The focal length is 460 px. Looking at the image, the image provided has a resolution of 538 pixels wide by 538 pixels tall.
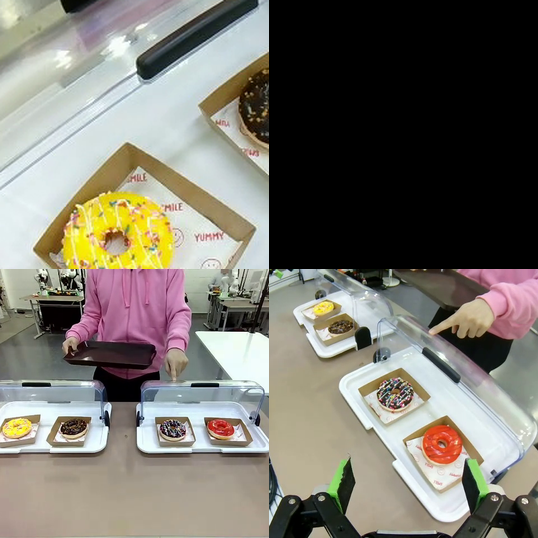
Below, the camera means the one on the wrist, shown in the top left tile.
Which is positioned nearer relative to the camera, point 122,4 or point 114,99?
point 114,99

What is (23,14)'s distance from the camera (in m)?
1.918

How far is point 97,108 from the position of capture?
0.264 m

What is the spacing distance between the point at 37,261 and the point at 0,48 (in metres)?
1.528

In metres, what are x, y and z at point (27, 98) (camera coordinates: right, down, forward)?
(-0.067, -0.023, 0.281)

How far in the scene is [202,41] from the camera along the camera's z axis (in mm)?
266

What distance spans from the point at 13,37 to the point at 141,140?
58.97 inches

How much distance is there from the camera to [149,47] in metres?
0.273

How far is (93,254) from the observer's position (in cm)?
36.5

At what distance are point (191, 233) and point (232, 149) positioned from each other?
95mm

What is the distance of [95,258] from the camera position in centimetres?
36.4

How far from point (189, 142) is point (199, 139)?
11 mm

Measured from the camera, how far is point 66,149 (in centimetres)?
45.7

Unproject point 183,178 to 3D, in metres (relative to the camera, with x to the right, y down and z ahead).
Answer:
(0.042, 0.038, 0.397)

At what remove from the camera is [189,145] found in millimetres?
442

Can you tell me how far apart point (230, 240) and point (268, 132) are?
0.106 m

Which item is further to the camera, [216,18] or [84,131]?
[84,131]

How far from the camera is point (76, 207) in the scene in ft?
1.296

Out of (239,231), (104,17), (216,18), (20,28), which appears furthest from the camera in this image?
(20,28)

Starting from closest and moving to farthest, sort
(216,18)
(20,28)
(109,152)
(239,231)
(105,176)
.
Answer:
1. (216,18)
2. (239,231)
3. (105,176)
4. (109,152)
5. (20,28)

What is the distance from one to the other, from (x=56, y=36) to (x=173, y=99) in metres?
0.189

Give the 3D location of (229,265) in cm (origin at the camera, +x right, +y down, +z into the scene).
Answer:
(7.7, 11.0, 36.5)

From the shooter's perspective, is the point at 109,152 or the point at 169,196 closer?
the point at 169,196
